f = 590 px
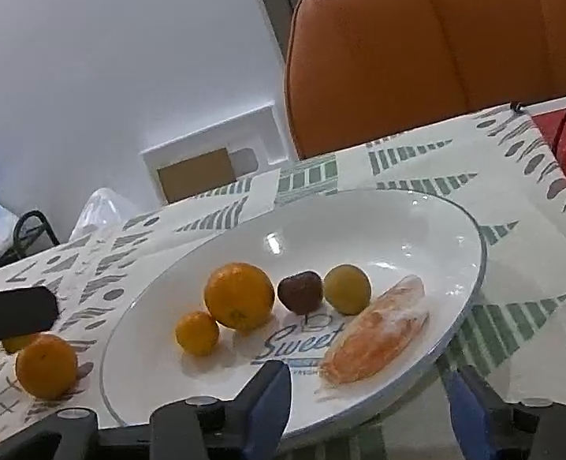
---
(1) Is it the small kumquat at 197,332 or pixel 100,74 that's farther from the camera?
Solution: Pixel 100,74.
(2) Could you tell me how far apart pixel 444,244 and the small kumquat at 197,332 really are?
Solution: Around 13.9 cm.
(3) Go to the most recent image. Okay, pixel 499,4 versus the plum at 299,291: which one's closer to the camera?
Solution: The plum at 299,291.
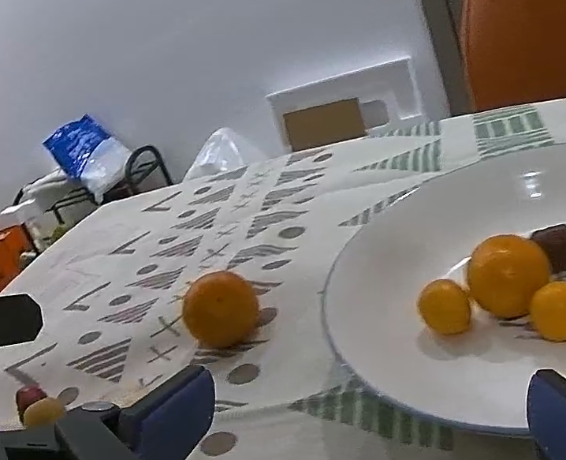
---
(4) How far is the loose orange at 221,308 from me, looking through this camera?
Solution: Around 31.1 cm.
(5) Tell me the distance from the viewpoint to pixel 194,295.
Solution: Around 31.6 cm.
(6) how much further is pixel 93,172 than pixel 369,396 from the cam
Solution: Around 165.1 cm.
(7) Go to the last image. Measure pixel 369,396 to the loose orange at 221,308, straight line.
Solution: Around 10.2 cm.
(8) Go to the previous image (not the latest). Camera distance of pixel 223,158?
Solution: Around 179.8 cm.
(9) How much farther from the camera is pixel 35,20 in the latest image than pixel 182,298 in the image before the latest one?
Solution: 157.7 cm.
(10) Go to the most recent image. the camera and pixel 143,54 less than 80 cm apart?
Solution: Nope.
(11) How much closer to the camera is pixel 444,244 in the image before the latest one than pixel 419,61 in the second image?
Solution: 133.7 cm.
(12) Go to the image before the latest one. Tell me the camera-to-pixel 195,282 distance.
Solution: Around 36.2 cm.
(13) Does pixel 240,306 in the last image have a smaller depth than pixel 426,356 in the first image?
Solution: Nope.
